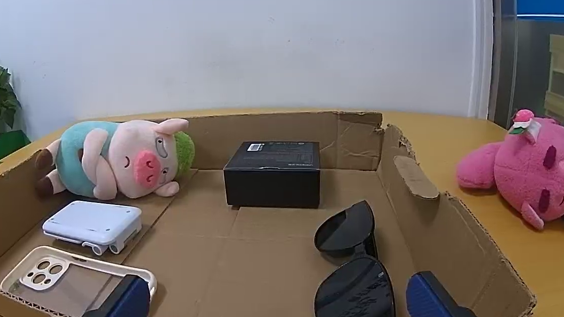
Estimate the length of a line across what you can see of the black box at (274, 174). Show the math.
True size ≈ 9.9 cm
Edge pixels: (223, 173), (320, 175)
Size in the image = sqrt((320 - 223)^2 + (175 - 173)^2) = 97 px
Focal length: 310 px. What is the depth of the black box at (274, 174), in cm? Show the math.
Depth = focal length * true size / size in the image = 310 * 9.9 / 97 = 31.6 cm
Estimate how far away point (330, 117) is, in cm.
40.4
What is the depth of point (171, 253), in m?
0.264
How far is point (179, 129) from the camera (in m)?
0.339
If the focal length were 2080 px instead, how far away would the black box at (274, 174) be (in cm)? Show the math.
Depth = focal length * true size / size in the image = 2080 * 9.9 / 97 = 212.3 cm
